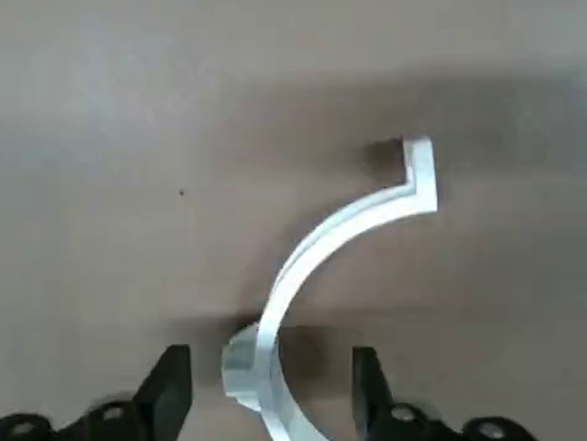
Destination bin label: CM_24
**Question:** Checking: how far is the small PVC pipe clamp near 327,249 from point 46,117? A rough figure will do.
**Answer:** 4 inches

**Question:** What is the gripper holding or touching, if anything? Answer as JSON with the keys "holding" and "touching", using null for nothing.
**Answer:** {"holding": null, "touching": null}

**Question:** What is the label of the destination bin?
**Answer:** CM_24

**Question:** Need depth of point 244,254 from the camera. A rough figure will do.
**Answer:** 7 inches

**Question:** 3 inches — is the small PVC pipe clamp near 327,249 closer than that to the camera? Return a boolean.
**Answer:** False

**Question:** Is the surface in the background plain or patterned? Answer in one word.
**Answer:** Plain

**Question:** Give the 3D distance separating point 443,166 and point 576,59. A rough figure will do.
**Answer:** 2 inches

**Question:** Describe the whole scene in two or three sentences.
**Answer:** A white, curved, hook-like part with a squared-off tip lies on a plain, smooth grey-brown surface. Two black gripper fingers reach in from the bottom of the view, one on each side of the part's lower end. Soft shadows fall across the surface.

